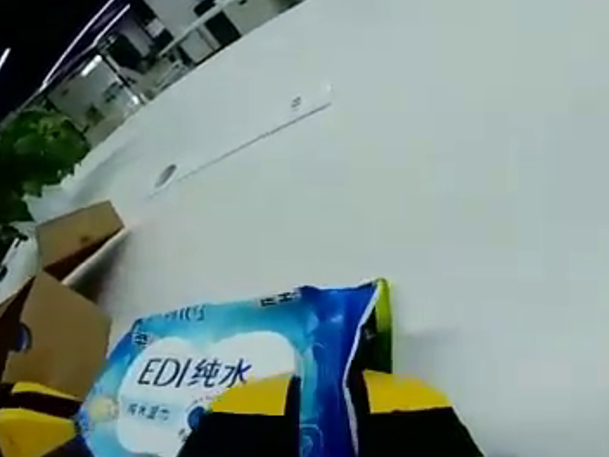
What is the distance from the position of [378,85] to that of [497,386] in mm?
275

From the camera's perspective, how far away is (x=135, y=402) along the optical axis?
156 millimetres

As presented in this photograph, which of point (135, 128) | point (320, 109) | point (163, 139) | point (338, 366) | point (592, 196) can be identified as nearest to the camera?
point (338, 366)

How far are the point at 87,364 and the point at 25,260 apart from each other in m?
0.903

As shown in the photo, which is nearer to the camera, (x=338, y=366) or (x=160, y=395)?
(x=338, y=366)

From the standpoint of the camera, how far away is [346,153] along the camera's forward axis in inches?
10.74

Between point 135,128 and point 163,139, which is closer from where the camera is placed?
point 163,139

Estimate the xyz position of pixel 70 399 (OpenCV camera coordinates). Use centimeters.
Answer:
(-14.8, 10.7, 17.6)

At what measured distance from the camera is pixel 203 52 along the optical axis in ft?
12.513

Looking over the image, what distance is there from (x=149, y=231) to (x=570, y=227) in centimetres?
39.5

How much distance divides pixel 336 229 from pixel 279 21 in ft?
2.299

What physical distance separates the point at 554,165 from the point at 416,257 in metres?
0.095

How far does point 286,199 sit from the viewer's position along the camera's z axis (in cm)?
27.9

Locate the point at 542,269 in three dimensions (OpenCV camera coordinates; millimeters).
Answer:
(107, 19, 139)

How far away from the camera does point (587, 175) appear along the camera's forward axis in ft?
0.485

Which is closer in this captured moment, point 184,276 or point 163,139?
point 184,276

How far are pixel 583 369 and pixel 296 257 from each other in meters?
0.176

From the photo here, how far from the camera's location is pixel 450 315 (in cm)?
15.3

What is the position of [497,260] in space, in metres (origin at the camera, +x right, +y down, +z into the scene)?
(0.091, 0.016, 0.156)

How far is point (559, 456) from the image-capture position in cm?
9.0

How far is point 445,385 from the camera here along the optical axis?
0.135 metres

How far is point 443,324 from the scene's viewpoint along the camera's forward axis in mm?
153

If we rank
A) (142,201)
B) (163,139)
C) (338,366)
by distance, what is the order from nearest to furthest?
1. (338,366)
2. (142,201)
3. (163,139)
